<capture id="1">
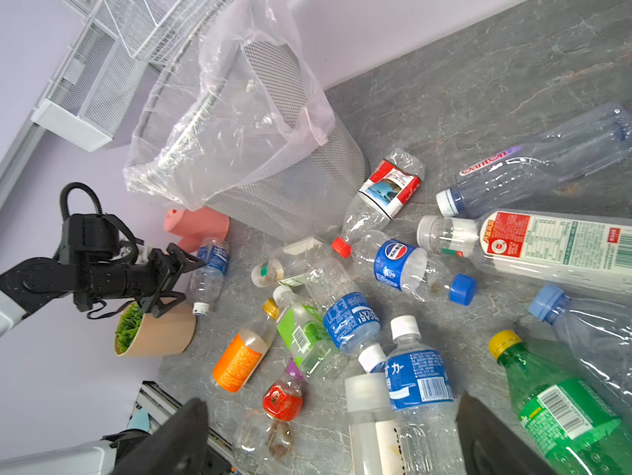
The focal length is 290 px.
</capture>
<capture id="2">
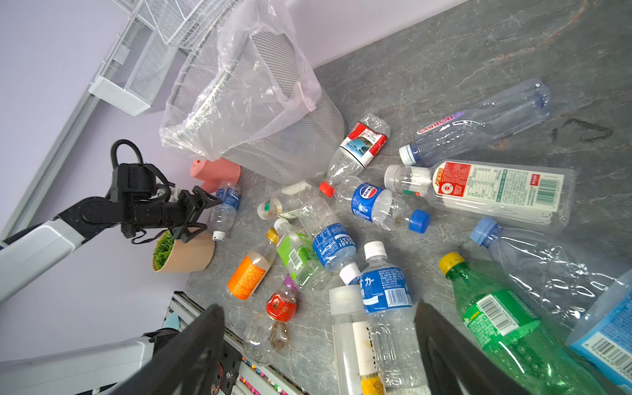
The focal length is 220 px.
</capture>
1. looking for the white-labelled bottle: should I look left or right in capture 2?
right
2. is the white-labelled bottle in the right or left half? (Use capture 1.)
right
